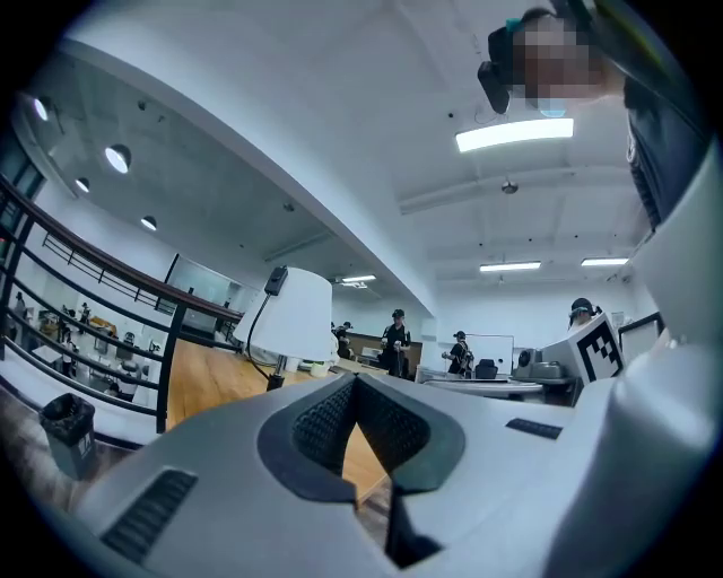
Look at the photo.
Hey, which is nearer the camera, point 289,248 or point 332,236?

Point 332,236.

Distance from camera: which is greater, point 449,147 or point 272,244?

Point 272,244.

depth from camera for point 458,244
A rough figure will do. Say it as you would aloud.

Ten feet.

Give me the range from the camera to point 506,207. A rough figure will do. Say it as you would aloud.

Six feet.

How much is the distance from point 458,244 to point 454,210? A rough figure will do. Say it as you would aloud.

Three feet.

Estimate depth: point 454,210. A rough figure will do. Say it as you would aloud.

Eight feet.

